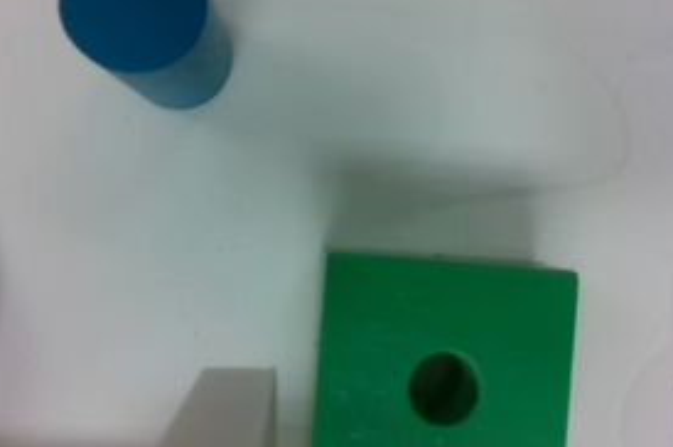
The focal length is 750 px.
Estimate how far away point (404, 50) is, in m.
0.209
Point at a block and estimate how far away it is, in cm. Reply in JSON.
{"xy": [443, 369], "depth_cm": 20.1}
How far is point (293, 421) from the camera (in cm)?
20.8
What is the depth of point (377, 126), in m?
0.209
